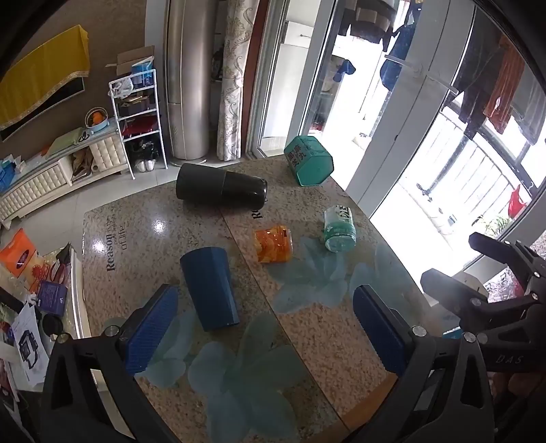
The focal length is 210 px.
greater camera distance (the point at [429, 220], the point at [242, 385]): the point at [429, 220]
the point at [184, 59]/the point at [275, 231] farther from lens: the point at [184, 59]
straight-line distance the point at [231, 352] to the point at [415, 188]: 2446 mm
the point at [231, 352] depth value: 279 mm
